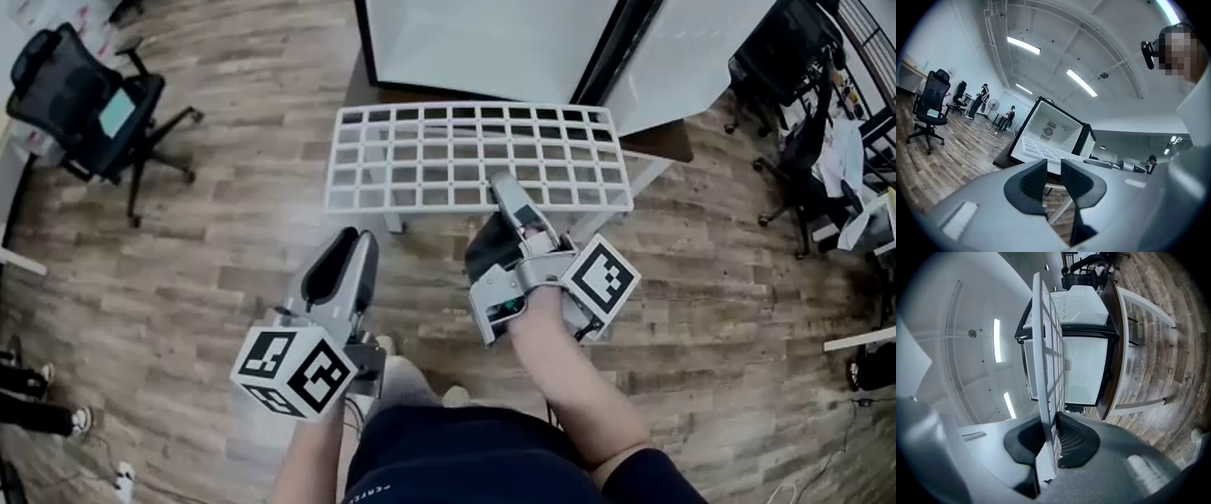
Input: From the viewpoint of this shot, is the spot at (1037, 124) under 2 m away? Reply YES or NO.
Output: YES
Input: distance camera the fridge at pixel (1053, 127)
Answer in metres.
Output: 0.71
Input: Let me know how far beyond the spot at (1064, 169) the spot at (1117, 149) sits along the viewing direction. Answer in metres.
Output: 3.36
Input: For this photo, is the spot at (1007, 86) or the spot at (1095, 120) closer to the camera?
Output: spot at (1095, 120)
